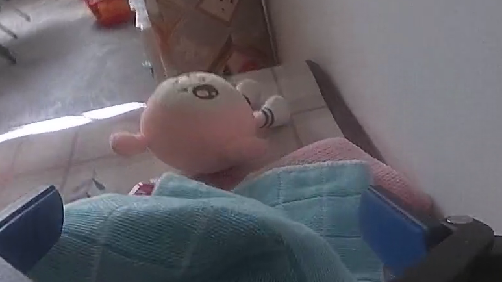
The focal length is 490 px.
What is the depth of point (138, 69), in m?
1.729
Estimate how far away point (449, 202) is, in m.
0.235
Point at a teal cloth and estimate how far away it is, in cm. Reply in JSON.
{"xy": [275, 249], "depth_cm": 13.5}
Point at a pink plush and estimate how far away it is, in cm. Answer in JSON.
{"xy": [199, 125], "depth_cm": 32.8}
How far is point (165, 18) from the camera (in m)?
0.741
